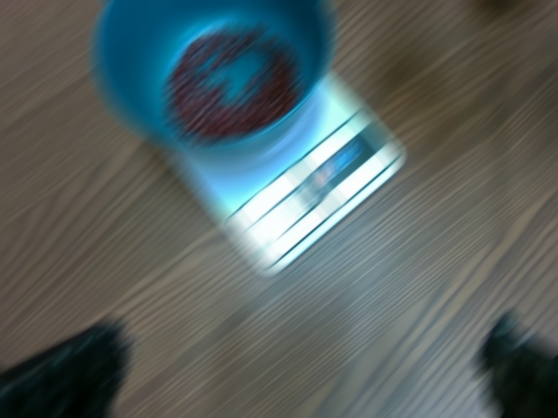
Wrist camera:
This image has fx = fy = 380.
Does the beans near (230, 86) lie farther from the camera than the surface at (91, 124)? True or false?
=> false
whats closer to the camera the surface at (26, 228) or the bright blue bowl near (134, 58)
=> That's the bright blue bowl near (134, 58).
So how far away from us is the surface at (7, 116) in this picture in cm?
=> Approximately 39.4 cm.
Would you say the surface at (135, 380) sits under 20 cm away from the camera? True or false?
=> false
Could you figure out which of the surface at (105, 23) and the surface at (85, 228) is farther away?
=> the surface at (85, 228)
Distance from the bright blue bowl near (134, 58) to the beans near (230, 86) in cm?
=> About 7.8 cm.
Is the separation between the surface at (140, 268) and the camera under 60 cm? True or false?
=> true
